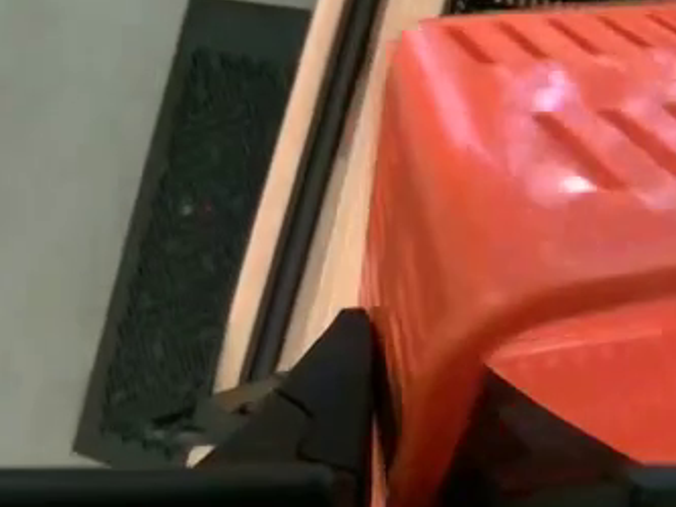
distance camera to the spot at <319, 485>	0.036 m
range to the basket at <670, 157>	0.069 m
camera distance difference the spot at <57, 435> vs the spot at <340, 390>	1.432 m
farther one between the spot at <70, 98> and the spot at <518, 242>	the spot at <70, 98>
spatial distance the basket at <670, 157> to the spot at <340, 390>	0.043 m
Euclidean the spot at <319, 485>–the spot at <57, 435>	1.659 m
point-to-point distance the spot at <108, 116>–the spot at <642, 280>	1.611 m
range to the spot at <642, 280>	0.062 m
